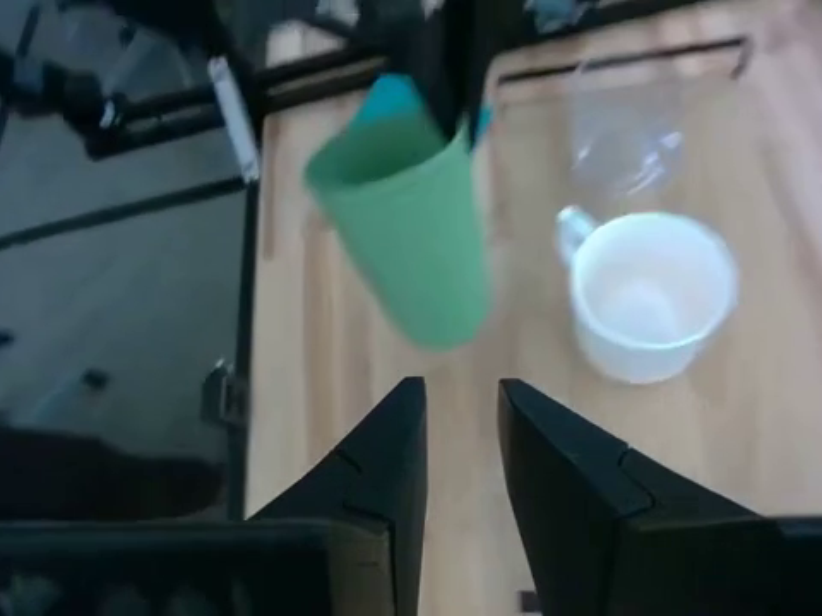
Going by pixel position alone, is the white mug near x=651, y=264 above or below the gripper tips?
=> above
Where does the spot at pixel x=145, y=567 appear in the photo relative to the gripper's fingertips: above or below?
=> below
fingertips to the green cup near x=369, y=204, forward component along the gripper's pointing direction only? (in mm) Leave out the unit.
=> 152
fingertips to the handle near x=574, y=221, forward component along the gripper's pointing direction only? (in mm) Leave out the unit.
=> 273
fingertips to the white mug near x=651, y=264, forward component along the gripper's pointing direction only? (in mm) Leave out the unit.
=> 235
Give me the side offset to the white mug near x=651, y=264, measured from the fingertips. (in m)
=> 0.130 right
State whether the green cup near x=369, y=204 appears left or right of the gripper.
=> left
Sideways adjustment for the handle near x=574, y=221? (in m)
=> 0.090 right
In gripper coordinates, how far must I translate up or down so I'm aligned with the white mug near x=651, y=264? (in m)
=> 0.040 down
